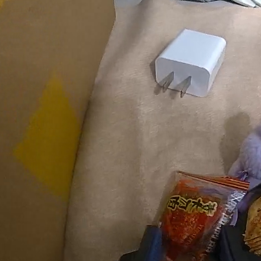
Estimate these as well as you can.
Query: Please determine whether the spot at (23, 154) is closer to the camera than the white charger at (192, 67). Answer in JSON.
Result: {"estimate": true}
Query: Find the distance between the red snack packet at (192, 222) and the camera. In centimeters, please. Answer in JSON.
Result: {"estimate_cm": 10.1}
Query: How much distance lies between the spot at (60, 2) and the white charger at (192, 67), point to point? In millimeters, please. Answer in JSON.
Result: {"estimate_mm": 85}
